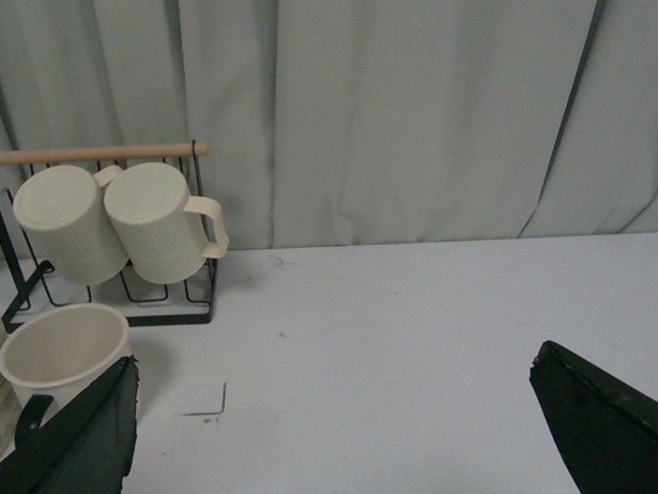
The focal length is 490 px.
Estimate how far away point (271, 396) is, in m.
0.426
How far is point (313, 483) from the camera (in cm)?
35.4
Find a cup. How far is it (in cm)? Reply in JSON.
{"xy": [152, 211], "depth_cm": 41.6}
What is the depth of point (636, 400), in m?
0.078
